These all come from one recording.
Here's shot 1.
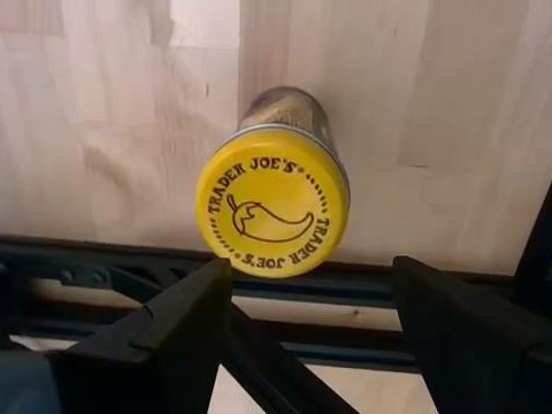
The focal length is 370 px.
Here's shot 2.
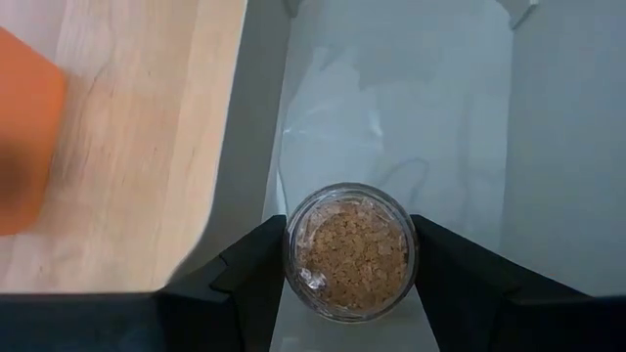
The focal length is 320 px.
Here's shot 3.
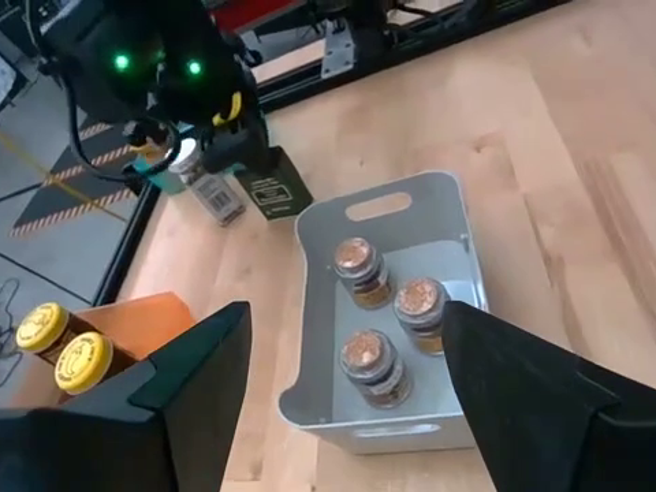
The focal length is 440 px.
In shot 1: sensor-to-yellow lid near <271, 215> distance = 11.5 cm
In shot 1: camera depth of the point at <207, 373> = 8.8 cm
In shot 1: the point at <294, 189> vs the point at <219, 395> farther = The point at <219, 395>
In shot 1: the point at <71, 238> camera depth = 25.2 cm
